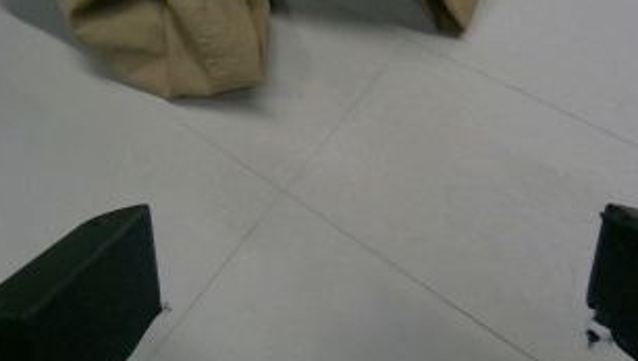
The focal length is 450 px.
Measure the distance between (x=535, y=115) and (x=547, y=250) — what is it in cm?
5.8

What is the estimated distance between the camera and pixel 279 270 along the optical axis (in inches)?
6.86

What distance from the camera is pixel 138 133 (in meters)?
0.212

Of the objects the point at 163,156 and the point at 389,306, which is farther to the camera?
the point at 163,156

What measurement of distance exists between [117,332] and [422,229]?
123mm

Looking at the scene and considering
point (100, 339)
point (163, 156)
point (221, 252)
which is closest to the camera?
point (100, 339)

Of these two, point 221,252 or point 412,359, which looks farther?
point 221,252

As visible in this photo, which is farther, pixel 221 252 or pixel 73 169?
pixel 73 169

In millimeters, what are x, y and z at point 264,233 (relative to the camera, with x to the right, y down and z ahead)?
(-22, 21, 182)

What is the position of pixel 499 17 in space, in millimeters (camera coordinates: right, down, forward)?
(84, -75, 209)

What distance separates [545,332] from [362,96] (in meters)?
0.118

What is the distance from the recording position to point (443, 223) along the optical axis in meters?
0.172

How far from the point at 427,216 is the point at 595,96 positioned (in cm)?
8.9

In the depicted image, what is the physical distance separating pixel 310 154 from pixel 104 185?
0.093 meters

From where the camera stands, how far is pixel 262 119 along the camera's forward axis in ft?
0.672

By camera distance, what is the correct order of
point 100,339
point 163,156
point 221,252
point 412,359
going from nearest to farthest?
point 100,339
point 412,359
point 221,252
point 163,156

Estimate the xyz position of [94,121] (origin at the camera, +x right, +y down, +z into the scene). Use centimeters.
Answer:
(-10.7, -2.8, 21.8)

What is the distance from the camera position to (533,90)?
191mm

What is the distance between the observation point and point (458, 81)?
0.198 meters

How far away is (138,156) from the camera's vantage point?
20.6 centimetres

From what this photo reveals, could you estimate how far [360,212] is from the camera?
0.588 ft

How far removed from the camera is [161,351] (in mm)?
168

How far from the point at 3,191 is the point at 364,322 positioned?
17.4 centimetres
